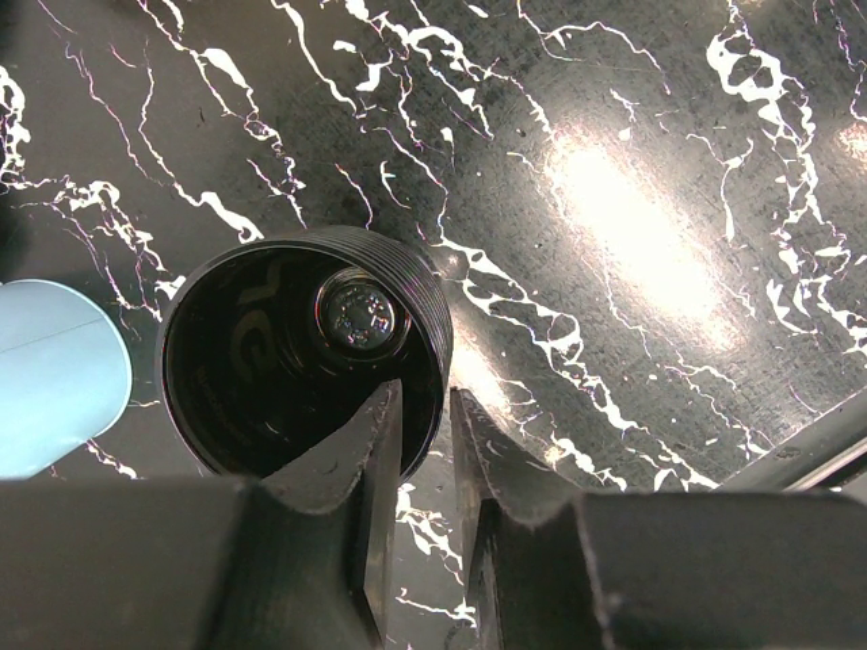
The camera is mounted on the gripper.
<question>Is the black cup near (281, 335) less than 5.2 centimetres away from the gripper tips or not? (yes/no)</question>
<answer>no</answer>
